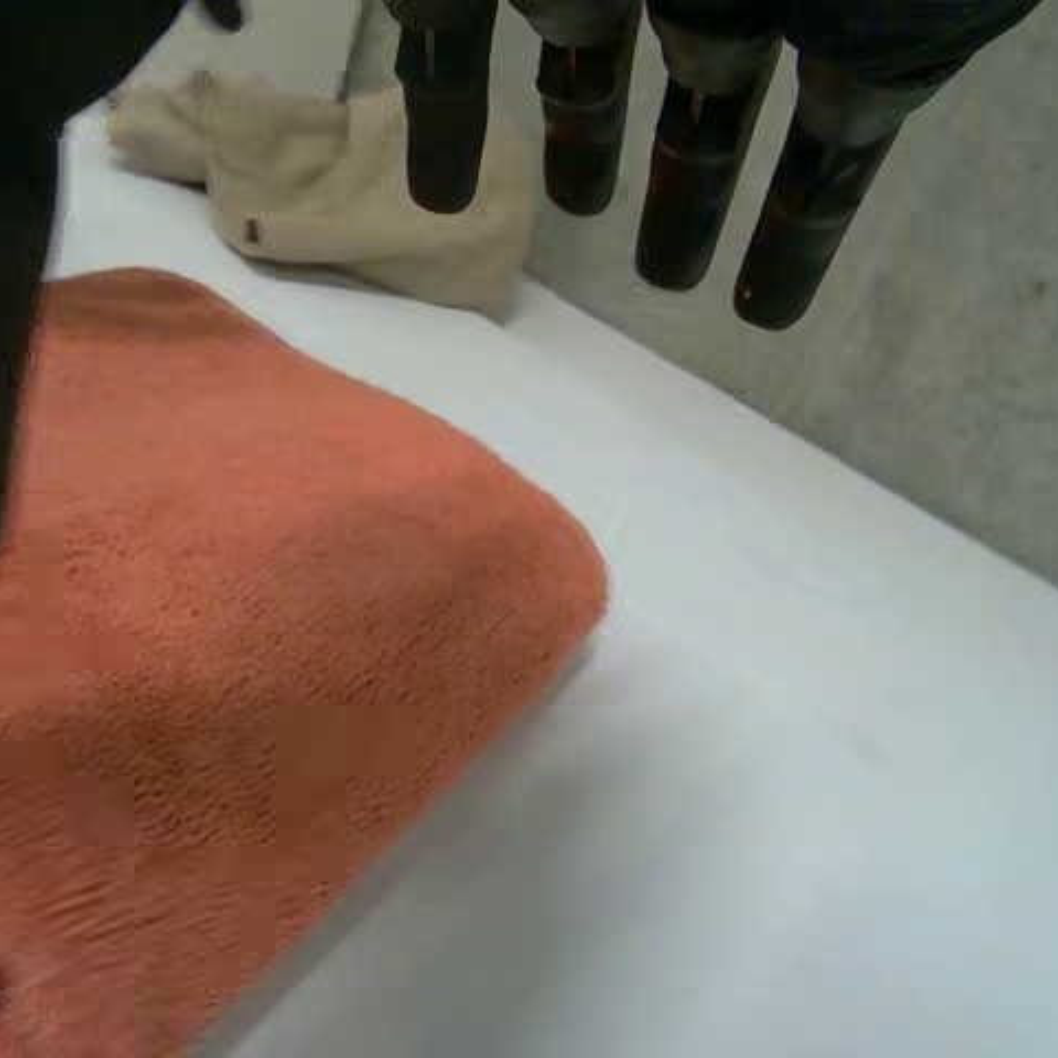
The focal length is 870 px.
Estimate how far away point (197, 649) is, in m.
0.179
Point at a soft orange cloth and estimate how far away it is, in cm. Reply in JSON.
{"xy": [76, 792], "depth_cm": 15.3}
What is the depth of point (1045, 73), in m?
0.513
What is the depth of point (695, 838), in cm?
23.5
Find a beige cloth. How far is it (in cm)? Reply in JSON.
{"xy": [300, 175], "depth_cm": 61.6}
